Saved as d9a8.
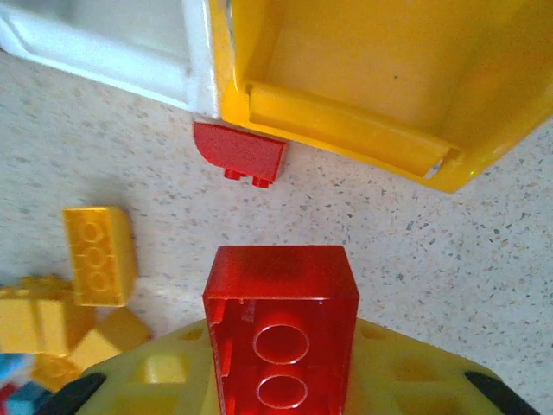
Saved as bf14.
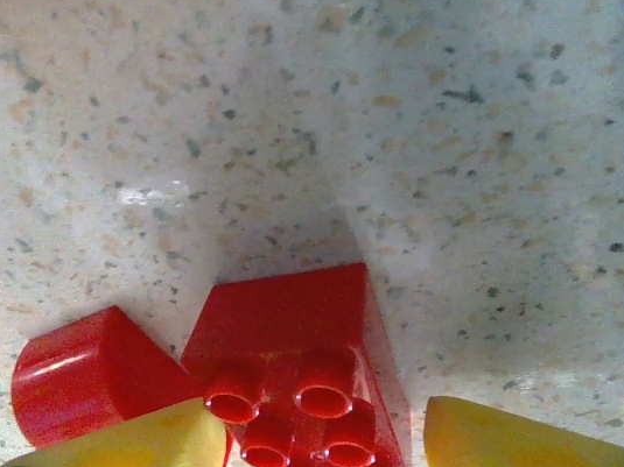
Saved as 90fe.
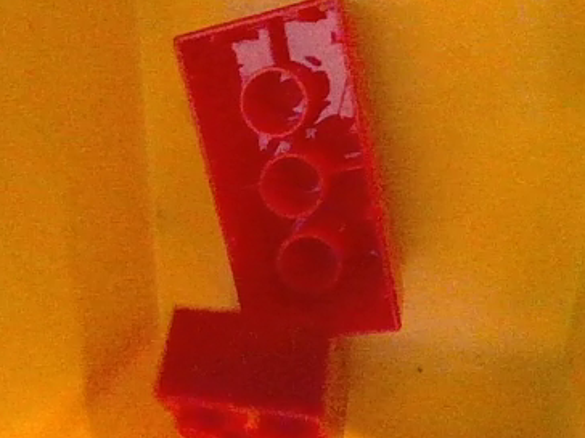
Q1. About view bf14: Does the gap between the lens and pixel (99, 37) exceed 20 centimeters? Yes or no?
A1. no

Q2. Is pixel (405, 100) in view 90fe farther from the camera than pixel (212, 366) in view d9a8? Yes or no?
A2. yes

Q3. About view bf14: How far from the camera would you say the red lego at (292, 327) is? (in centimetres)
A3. 7.4

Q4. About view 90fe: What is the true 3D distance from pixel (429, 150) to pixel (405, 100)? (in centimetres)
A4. 1.2

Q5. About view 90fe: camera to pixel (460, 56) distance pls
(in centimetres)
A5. 12.9

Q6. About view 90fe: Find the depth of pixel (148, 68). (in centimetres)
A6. 14.2

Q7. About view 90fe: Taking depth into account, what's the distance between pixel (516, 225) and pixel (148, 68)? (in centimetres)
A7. 8.7

